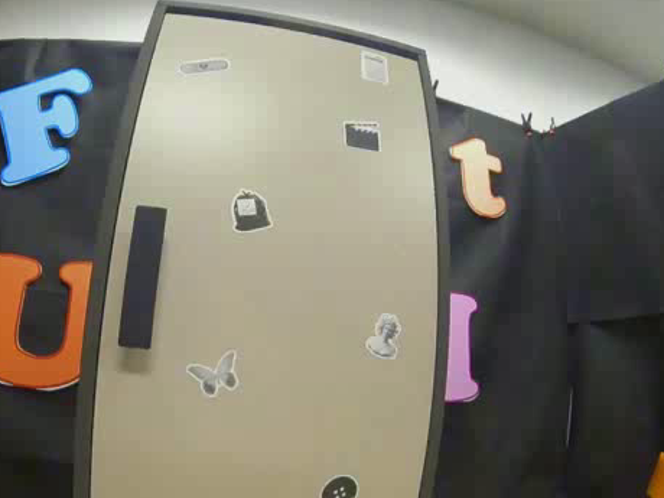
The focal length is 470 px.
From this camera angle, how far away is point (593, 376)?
3.619 feet

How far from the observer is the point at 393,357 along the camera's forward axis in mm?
473

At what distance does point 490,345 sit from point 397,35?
56.96 inches

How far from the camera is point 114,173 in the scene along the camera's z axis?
411 mm

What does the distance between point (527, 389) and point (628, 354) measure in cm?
32.1

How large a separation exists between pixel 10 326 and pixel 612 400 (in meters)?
1.435

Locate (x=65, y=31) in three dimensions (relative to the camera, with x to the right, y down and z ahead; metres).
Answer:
(-0.927, -0.986, 1.355)

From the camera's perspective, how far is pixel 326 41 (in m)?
0.572

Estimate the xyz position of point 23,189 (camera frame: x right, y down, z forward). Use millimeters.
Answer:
(-643, -167, 822)

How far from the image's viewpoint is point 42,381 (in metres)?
0.724

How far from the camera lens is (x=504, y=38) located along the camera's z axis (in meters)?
1.976

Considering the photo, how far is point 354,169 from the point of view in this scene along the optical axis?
1.698 ft

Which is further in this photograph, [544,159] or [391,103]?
[544,159]

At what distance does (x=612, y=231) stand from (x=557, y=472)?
0.806 metres

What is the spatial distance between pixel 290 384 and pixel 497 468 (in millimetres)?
974

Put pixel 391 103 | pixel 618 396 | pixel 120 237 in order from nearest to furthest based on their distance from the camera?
pixel 120 237 < pixel 391 103 < pixel 618 396

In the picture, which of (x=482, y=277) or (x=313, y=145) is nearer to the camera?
(x=313, y=145)

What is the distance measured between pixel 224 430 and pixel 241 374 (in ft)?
0.208

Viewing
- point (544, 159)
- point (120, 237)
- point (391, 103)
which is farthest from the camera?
point (544, 159)

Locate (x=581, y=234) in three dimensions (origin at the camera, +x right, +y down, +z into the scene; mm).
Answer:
(784, -76, 1303)

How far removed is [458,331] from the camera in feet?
3.761

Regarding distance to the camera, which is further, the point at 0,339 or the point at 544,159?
the point at 544,159

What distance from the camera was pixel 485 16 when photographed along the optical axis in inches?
78.53
